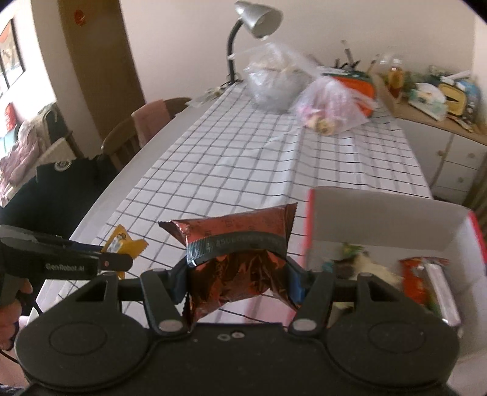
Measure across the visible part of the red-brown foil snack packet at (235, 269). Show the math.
Real span ≈ 4.9 cm
Opposite edges: (228, 215), (239, 299)
Apparent span = √((239 - 228)² + (299 - 215)²) = 85 px
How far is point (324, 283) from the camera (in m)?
0.079
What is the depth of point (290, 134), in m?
0.568
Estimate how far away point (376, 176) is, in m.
0.434
